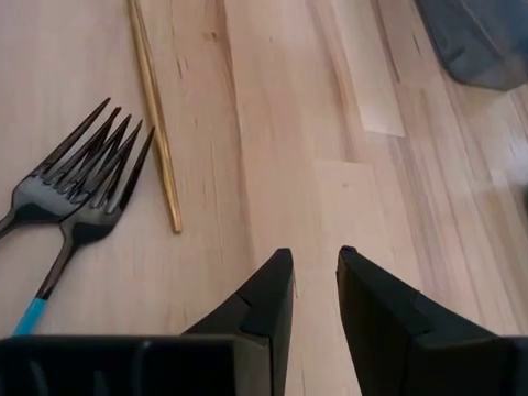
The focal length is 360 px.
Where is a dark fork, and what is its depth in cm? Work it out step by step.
Position in the image: (87, 226)
Edges: (65, 220), (97, 240)
Apparent span = sqrt((97 - 65)^2 + (240 - 220)^2) = 38 px
True span ≈ 1.4 cm
Distance from the camera = focal length * true span / apparent span = 360 * 1.4 / 38 = 13.3 cm
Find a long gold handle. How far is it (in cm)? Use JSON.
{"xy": [146, 67], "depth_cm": 18.1}
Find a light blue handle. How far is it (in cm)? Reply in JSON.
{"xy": [36, 308], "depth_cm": 12.3}
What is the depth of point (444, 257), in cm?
24.1
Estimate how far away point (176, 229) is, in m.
0.160
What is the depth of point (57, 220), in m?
0.137
